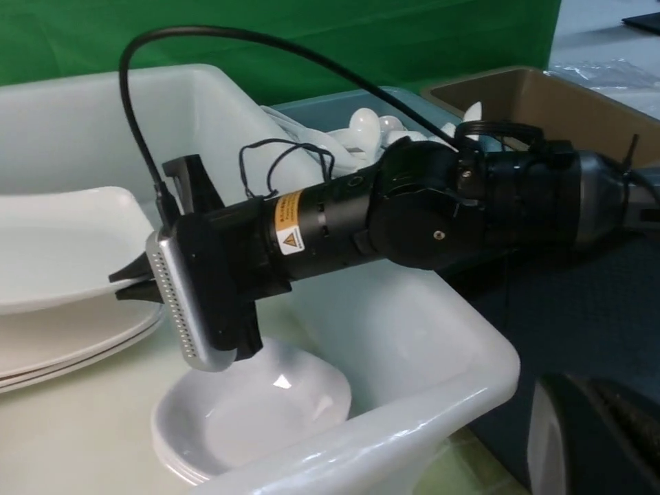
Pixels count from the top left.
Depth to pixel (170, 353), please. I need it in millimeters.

Roughly 532 millimeters.

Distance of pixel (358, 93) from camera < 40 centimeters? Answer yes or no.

No.

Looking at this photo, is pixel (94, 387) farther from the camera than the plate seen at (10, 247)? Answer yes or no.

No.

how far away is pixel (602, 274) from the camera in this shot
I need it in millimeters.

Roughly 657 millimeters.

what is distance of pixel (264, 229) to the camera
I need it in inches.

Roughly 15.0 inches.

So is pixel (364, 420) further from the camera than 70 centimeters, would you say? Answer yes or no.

No.

